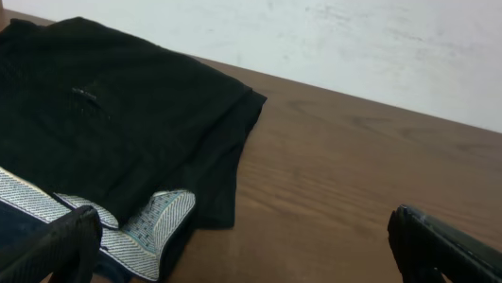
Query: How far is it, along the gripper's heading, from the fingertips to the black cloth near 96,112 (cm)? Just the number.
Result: 18.2
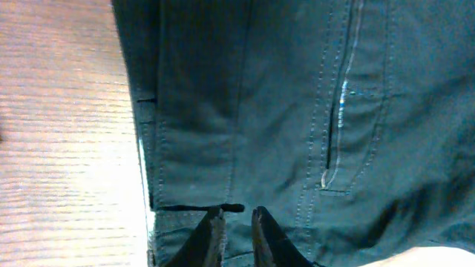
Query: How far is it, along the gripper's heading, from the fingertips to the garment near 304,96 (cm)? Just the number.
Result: 7.5
